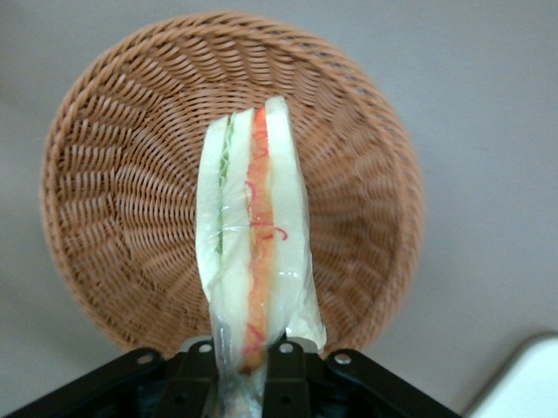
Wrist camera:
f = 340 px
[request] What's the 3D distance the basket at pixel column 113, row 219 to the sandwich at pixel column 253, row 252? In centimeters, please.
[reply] Best guess: 22 centimeters.
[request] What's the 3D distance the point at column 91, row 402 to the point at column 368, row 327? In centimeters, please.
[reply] Best guess: 21 centimeters.
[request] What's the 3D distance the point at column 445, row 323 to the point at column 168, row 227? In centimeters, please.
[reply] Best guess: 27 centimeters.
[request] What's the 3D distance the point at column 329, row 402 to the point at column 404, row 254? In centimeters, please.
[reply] Best guess: 16 centimeters.
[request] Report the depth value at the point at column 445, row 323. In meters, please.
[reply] 0.31 meters, roughly.
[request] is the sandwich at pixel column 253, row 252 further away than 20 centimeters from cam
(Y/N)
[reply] N
